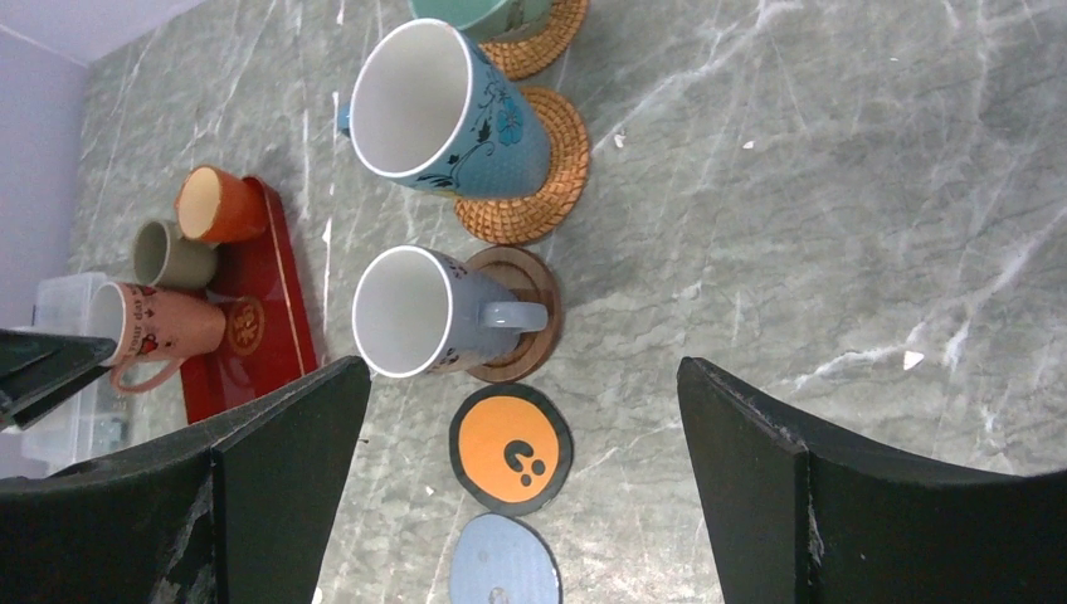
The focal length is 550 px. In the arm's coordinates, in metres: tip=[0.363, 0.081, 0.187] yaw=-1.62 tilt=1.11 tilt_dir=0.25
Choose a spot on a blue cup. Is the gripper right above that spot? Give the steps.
Blue cup: at (434, 118)
Going straight down, the gripper lands at: (695, 377)
Gap right in the image: about -0.124 m
Gap up in the image: about 0.147 m
Image right, in the arm's axes = (cos(yaw), sin(yaw)) = (cos(-1.62), sin(-1.62)) = (-0.049, -0.999)
Image up, in the arm's axes = (-sin(yaw), cos(yaw)) = (0.999, -0.049)
Move = gap right * image right + gap up * image up = -0.124 * (-0.049, -0.999) + 0.147 * (0.999, -0.049) = (0.153, 0.117) m
Target = tip + move = (0.363, 0.081) + (0.153, 0.117) = (0.516, 0.198) m
Length of the move = sqrt(0.153^2 + 0.117^2) = 0.193 m
Lined up (within 0.02 m)? 0.193 >= 0.02, so no
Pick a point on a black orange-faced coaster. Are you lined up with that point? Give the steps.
Black orange-faced coaster: at (508, 433)
Going straight down, the gripper lands at: (695, 377)
Gap right in the image: about -0.119 m
Gap up in the image: about -0.036 m
Image right, in the arm's axes = (cos(yaw), sin(yaw)) = (cos(-1.62), sin(-1.62)) = (-0.049, -0.999)
Image up, in the arm's axes = (-sin(yaw), cos(yaw)) = (0.999, -0.049)
Move = gap right * image right + gap up * image up = -0.119 * (-0.049, -0.999) + (-0.036) * (0.999, -0.049) = (-0.030, 0.121) m
Target = tip + move = (0.363, 0.081) + (-0.030, 0.121) = (0.333, 0.202) m
Length of the move = sqrt((-0.030)^2 + 0.121^2) = 0.125 m
Lined up (within 0.02 m)? 0.125 >= 0.02, so no
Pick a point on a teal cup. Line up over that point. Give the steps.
Teal cup: at (491, 28)
Going straight down, the gripper lands at: (695, 377)
Gap right in the image: about -0.094 m
Gap up in the image: about 0.202 m
Image right, in the arm's axes = (cos(yaw), sin(yaw)) = (cos(-1.62), sin(-1.62)) = (-0.049, -0.999)
Image up, in the arm's axes = (-sin(yaw), cos(yaw)) = (0.999, -0.049)
Move = gap right * image right + gap up * image up = -0.094 * (-0.049, -0.999) + 0.202 * (0.999, -0.049) = (0.206, 0.084) m
Target = tip + move = (0.363, 0.081) + (0.206, 0.084) = (0.569, 0.165) m
Length of the move = sqrt(0.206^2 + 0.084^2) = 0.222 m
Lined up already (within 0.02 m)? 0.222 >= 0.02, so no
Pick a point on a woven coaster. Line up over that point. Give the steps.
Woven coaster: at (516, 220)
Going straight down, the gripper lands at: (695, 377)
Gap right in the image: about -0.110 m
Gap up in the image: about 0.102 m
Image right, in the arm's axes = (cos(yaw), sin(yaw)) = (cos(-1.62), sin(-1.62)) = (-0.049, -0.999)
Image up, in the arm's axes = (-sin(yaw), cos(yaw)) = (0.999, -0.049)
Move = gap right * image right + gap up * image up = -0.110 * (-0.049, -0.999) + 0.102 * (0.999, -0.049) = (0.107, 0.105) m
Target = tip + move = (0.363, 0.081) + (0.107, 0.105) = (0.470, 0.186) m
Length of the move = sqrt(0.107^2 + 0.105^2) = 0.150 m
Lined up already (within 0.02 m)? 0.150 >= 0.02, so no
